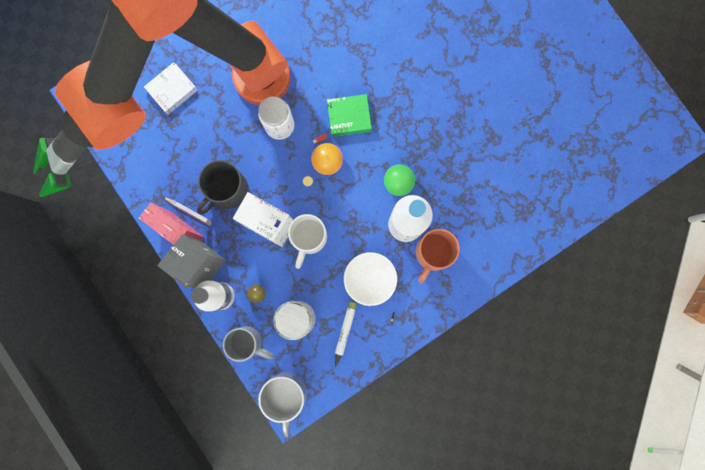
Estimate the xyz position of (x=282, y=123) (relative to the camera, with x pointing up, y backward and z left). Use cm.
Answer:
(22.6, -152.8, 14.2)

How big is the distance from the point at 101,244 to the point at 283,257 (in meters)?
0.87

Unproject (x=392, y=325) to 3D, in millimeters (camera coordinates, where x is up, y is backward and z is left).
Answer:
(-194, -1620, -86)

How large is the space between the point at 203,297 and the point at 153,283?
0.91 m

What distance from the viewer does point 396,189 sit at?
5.207ft

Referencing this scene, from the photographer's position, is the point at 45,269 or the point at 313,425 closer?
the point at 45,269

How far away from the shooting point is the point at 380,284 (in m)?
1.62

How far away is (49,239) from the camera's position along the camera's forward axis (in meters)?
2.13

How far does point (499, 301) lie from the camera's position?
7.357ft

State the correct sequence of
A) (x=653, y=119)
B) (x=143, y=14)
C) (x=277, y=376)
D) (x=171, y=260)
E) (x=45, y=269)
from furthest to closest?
(x=45, y=269) > (x=653, y=119) > (x=277, y=376) > (x=171, y=260) > (x=143, y=14)

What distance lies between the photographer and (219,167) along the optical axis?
5.235 ft

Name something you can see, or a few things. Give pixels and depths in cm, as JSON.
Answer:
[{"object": "mug", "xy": [283, 399], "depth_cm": 160.4}, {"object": "marker", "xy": [344, 331], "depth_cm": 160.2}]

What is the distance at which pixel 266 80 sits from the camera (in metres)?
1.53

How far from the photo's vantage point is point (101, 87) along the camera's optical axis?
1114mm

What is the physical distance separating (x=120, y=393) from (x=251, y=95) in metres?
0.83

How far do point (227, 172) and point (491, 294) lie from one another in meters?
0.63

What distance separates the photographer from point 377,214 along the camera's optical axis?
1.64m

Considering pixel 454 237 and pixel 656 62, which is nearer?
pixel 454 237
